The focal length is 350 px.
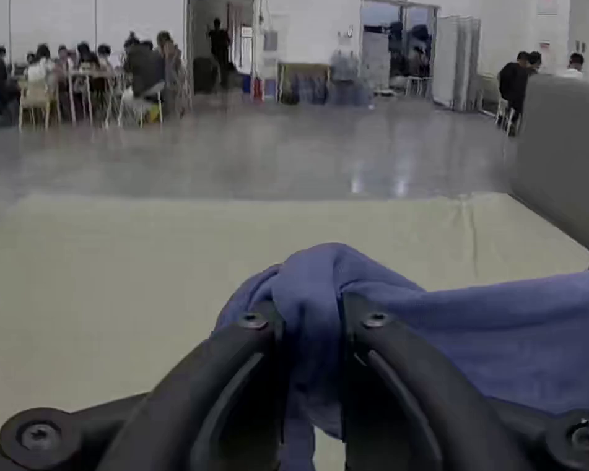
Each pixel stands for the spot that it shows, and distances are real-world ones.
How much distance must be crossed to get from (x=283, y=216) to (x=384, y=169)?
238.7cm

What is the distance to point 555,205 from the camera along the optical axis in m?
1.026

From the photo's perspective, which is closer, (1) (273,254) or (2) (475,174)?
(1) (273,254)

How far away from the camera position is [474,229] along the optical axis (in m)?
1.059

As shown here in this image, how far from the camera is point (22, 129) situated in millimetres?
4019

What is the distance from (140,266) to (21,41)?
8281mm

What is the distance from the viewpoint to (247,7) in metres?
5.943

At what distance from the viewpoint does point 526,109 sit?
1.093 metres

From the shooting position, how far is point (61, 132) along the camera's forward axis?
3.948 metres

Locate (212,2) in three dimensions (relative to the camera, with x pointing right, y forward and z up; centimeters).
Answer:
(-175.0, 587.9, 458.6)

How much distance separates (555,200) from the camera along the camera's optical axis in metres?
1.020

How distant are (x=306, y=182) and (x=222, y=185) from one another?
2.309 feet

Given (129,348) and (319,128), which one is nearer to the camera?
(129,348)

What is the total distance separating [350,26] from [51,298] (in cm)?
683.8

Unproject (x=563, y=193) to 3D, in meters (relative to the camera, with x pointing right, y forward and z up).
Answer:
(0.915, 0.977, 0.088)

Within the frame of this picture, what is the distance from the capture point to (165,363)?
628 mm

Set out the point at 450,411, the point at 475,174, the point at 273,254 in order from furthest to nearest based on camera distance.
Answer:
the point at 475,174
the point at 273,254
the point at 450,411

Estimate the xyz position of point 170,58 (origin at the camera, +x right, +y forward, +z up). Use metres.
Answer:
(-1.838, 4.400, 2.448)

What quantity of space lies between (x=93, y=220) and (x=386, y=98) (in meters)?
6.995

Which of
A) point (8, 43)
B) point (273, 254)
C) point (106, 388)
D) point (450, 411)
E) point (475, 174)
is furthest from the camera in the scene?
point (8, 43)

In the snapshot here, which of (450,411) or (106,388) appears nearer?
(450,411)

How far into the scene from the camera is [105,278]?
82.6 cm

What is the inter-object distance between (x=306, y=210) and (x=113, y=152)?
117.65 inches
